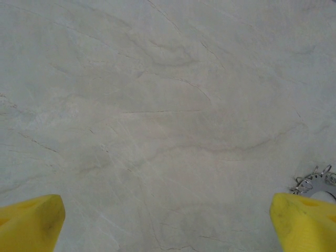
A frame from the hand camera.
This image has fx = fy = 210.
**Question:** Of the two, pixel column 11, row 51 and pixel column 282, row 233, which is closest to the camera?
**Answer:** pixel column 282, row 233

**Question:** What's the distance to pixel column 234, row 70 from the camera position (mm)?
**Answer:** 296

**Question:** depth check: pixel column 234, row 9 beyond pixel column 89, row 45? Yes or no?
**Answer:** Yes.

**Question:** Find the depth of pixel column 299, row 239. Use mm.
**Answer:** 76

